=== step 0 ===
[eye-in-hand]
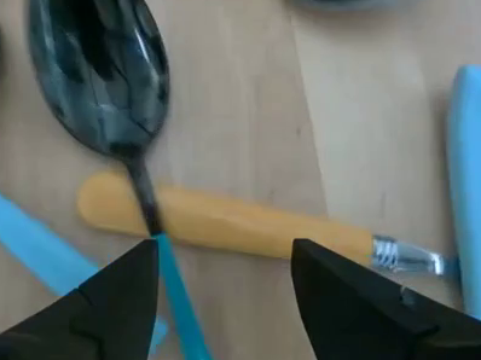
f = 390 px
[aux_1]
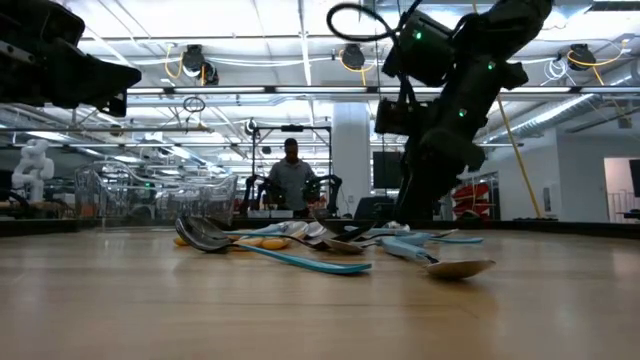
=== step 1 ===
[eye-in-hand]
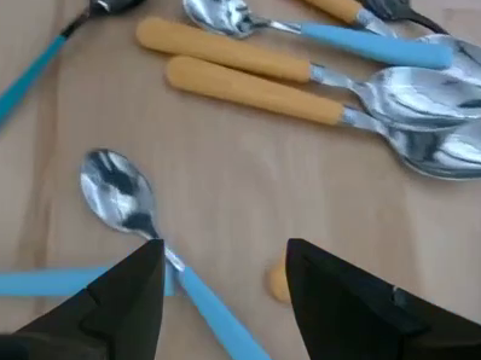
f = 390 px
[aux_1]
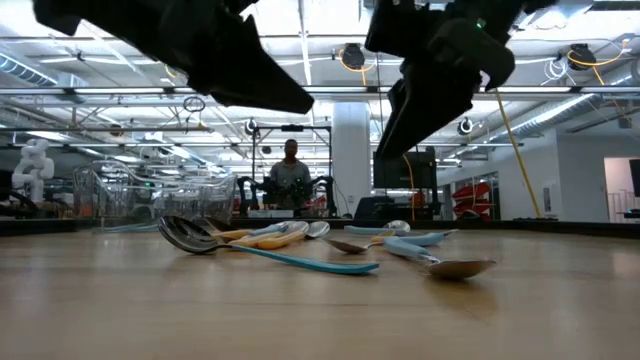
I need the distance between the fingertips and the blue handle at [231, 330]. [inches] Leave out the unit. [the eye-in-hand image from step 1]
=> 3.1
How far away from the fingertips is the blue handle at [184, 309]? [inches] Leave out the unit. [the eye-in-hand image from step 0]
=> 1.0
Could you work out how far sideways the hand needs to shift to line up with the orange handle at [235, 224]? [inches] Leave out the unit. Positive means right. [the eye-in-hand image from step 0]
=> 0.2
